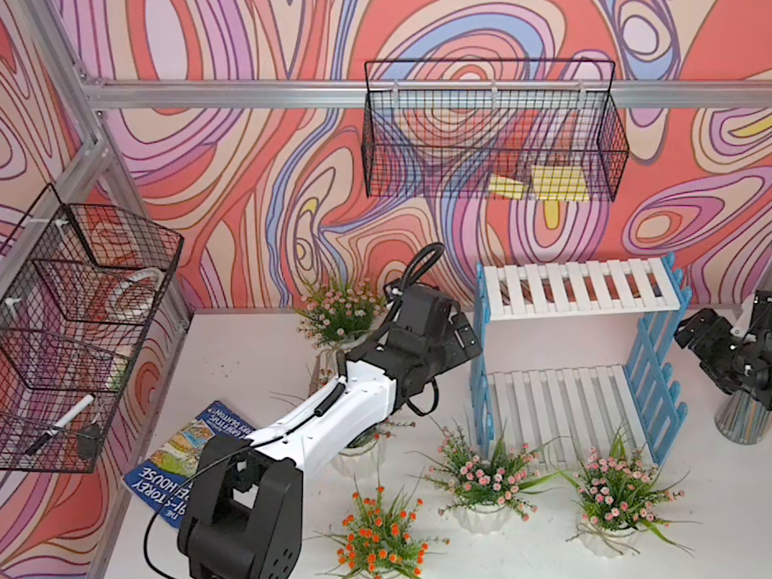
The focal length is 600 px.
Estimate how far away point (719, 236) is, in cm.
114.8
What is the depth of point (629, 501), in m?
0.793
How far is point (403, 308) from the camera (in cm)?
72.9
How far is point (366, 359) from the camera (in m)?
0.674
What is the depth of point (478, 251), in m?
1.169
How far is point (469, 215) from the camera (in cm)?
111.0
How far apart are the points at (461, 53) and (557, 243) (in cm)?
39.7
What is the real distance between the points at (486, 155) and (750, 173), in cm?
46.0
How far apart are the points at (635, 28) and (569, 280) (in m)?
0.375
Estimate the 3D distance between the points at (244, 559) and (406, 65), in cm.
74.8
